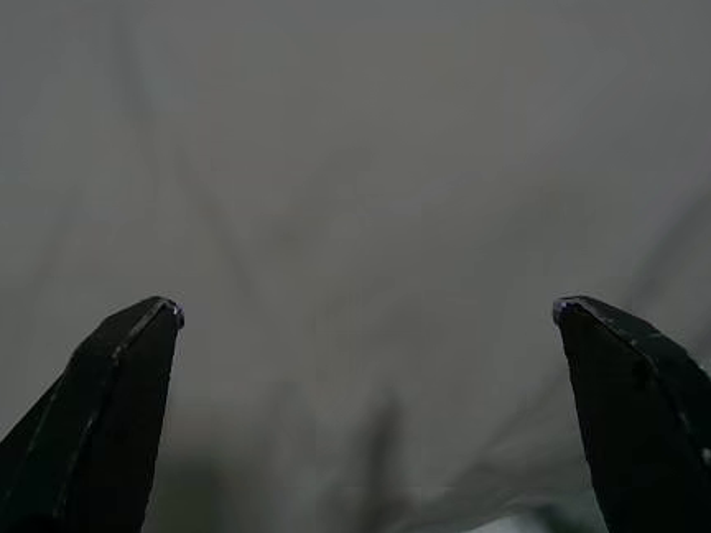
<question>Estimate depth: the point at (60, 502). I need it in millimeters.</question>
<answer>66 millimeters.</answer>
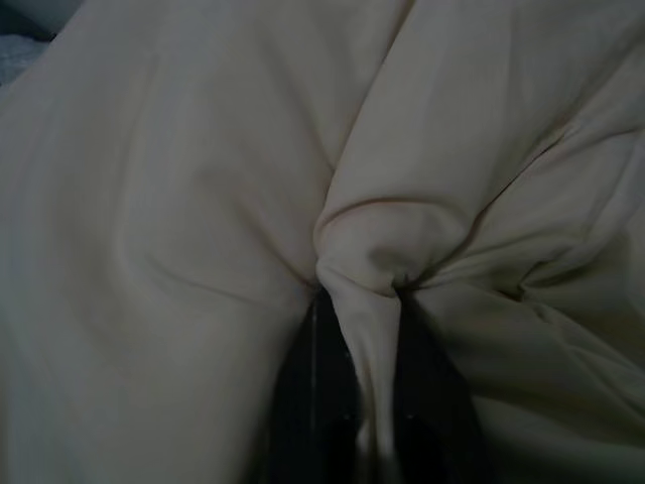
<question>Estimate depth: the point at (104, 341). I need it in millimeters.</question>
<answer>86 millimeters.</answer>
